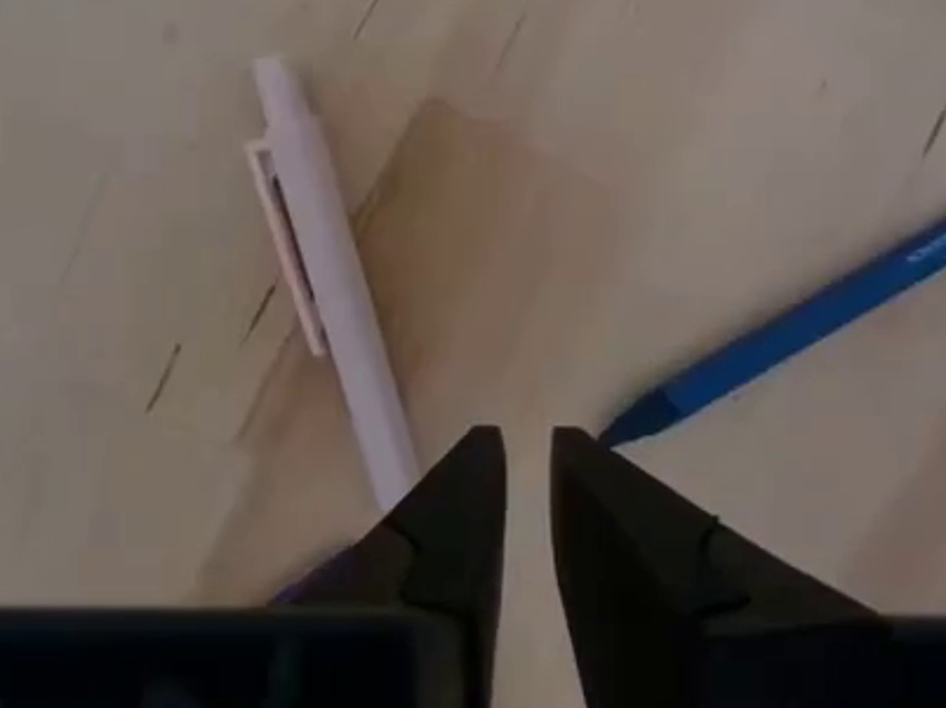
(1) What forward advance puts the fingertips level with the pale pink pen at column 328, row 283 in centimeters?
Solution: 3.2cm
(2) Does the pale pink pen at column 328, row 283 appear on the right-hand side relative to the gripper? (Y/N)
Solution: N
